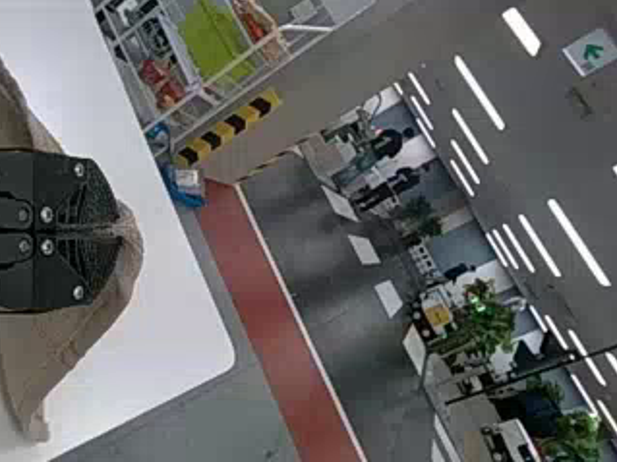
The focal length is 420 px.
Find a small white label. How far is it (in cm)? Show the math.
Position in the image: (594, 51)
Edges: (585, 38), (601, 66)
Size in the image = sqrt((601 - 585)^2 + (66 - 38)^2) = 32 px
Actual size: about 20.9 cm
Depth = focal length * actual size / size in the image = 420 * 20.9 / 32 = 274.3 cm
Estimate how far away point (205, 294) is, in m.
0.719
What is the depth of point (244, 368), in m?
2.293
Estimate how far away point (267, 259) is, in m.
3.400
